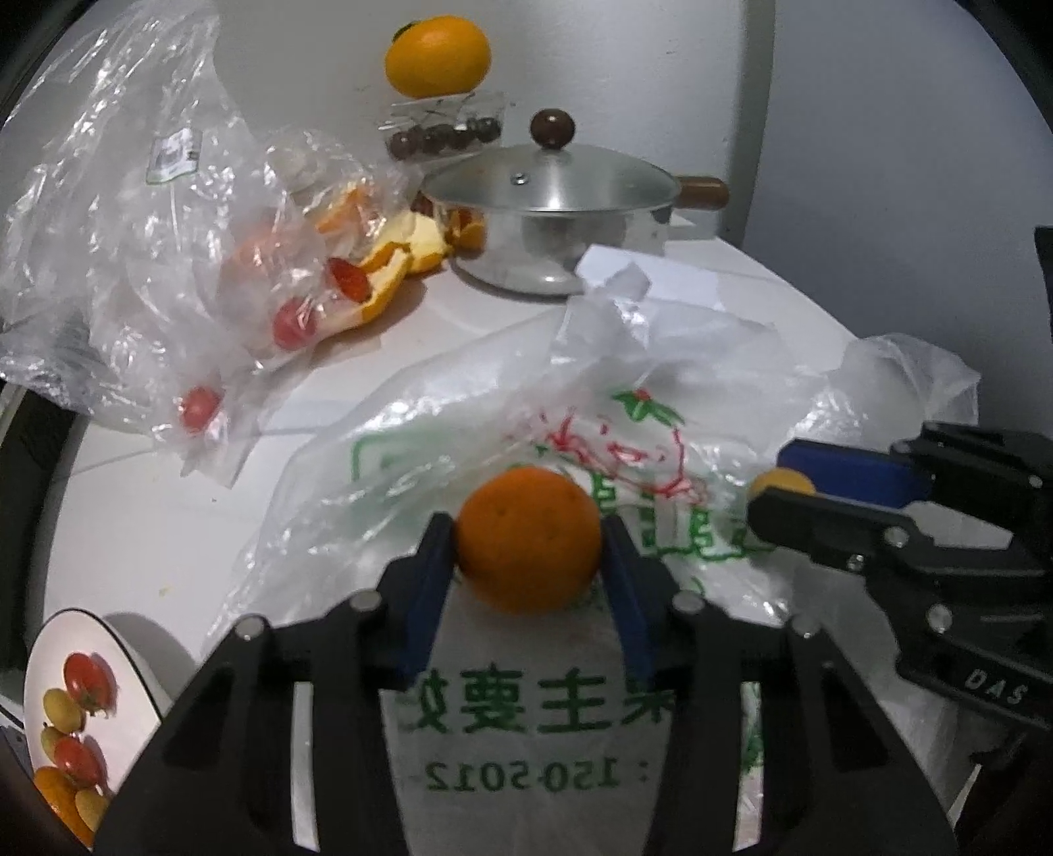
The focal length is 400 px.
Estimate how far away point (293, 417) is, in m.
0.183
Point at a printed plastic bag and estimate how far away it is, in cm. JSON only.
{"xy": [527, 712], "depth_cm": 10.1}
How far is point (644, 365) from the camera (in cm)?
12.2
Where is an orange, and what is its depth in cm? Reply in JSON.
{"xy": [528, 538], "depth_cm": 10.2}
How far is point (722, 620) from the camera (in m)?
0.068
